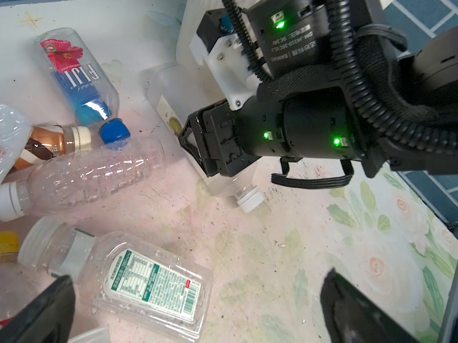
(1) How far should the hand move laterally to line up with the white bottle at pixel <132, 279> in cm? A rough figure will do.
Solution: 5 centimetres to the left
(2) Where's the blue cap at pixel <112, 132> relative to the claw, left or right?
Solution: left
(3) How far ahead of your fingertips is the blue cap at pixel <112, 132>, counting only the way the gripper faces in cm? A rough figure will do.
Solution: 20 centimetres
(4) How far forward is the white bottle at pixel <132, 279>, measured from the fingertips along where the gripper points in cm? A rough figure will do.
Solution: 8 centimetres
